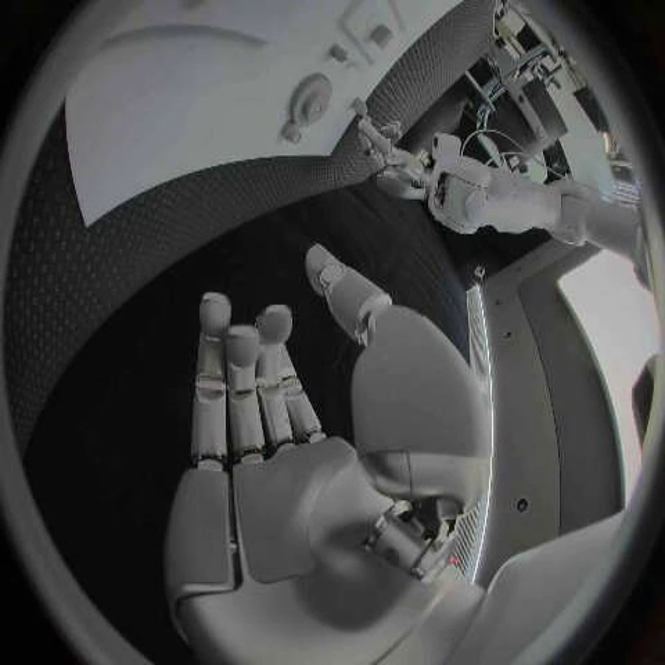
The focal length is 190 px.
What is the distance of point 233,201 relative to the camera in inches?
8.94

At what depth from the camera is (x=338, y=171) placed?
432 millimetres

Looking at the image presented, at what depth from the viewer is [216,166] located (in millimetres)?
154

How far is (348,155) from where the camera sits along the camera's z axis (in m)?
0.393

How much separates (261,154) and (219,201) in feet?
0.243

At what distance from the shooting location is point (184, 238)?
19.5 cm

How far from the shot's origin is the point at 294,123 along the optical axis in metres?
0.176

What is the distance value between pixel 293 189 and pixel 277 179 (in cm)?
7.6

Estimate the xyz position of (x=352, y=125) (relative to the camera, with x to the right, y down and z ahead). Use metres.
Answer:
(0.050, -0.326, 0.282)

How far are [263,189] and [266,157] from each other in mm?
62

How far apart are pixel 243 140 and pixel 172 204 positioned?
0.310 ft

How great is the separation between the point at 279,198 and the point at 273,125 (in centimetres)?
16.9

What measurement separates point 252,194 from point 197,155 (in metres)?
0.135

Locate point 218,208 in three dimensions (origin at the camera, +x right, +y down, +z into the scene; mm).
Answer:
(-150, -135, 210)

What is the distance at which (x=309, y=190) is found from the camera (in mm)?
408

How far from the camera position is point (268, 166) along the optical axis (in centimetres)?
22.6

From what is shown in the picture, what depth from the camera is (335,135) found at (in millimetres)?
274

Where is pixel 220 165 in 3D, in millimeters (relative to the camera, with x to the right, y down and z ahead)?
(-119, -148, 157)
